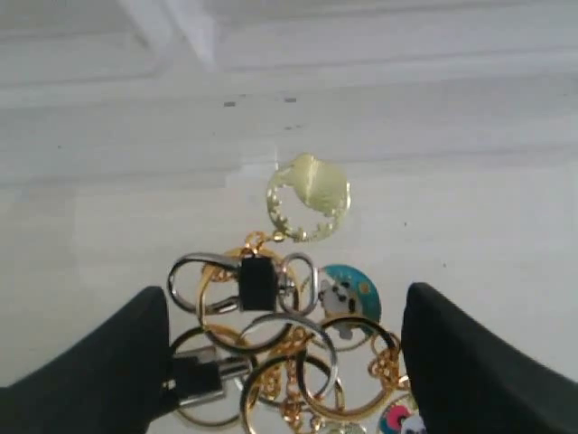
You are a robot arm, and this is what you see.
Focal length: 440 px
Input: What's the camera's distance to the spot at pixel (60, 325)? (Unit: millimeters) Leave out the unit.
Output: 218
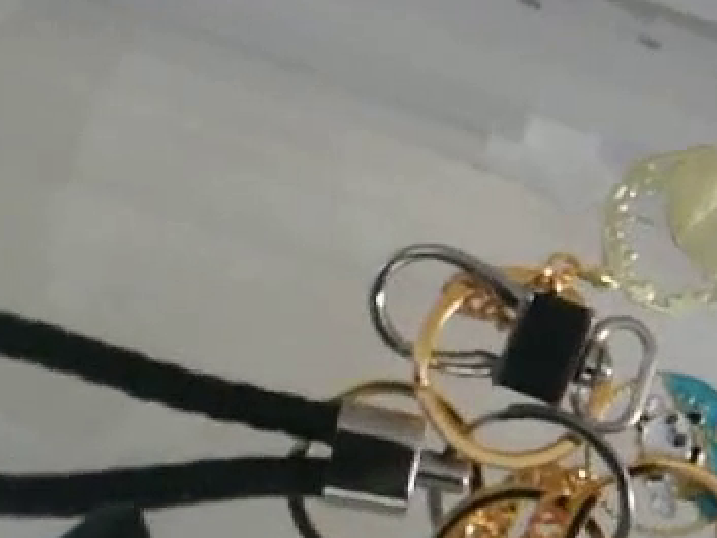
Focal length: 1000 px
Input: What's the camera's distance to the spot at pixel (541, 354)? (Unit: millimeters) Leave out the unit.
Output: 144
